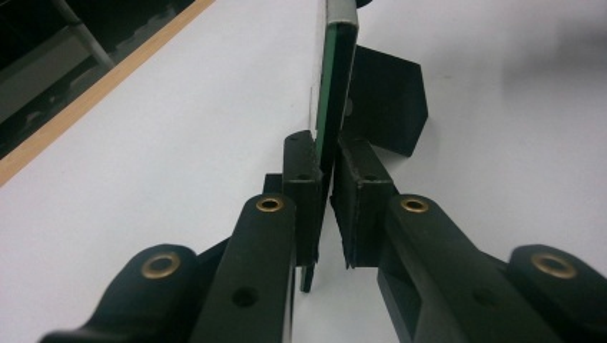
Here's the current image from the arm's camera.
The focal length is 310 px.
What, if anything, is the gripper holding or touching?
A thin, flat, dark green object
How far off is point (214, 140) from the point located at (387, 100) (millimeters)?
157 mm
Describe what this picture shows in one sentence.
A black two-fingered gripper has a thin, flat, dark green item with a pale edge between its fingers, above a white table with a wooden edge, with a black flat piece just behind.
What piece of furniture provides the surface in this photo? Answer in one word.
Table
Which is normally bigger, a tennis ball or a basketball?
A basketball is normally bigger than a tennis ball.
Need the closer of the point located at (387, 100) and point (65, 110) to the camera.
the point located at (387, 100)
Find the depth of point (467, 136). Answer in millimeters.
228 mm
